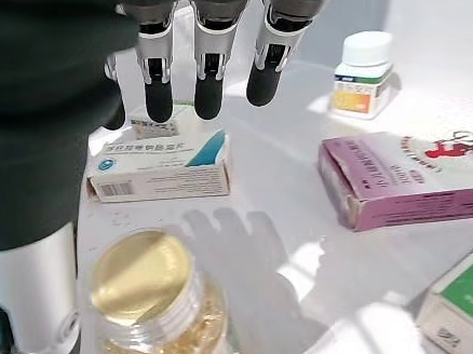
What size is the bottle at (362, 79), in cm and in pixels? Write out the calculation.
Physical span ≈ 7.8 cm
Endpoints: (358, 116), (369, 31)
Apparent span = √((369 - 358)² + (116 - 31)²) = 86 px
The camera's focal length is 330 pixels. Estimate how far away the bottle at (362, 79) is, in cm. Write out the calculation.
Depth = focal length · physical span / apparent span = 330 · 7.8 / 86 = 29.9 cm
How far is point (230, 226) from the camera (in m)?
0.247
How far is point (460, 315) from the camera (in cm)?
14.5
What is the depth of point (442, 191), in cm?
20.8
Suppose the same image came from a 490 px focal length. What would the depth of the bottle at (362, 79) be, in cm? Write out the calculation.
Depth = focal length · physical span / apparent span = 490 · 7.8 / 86 = 44.4 cm
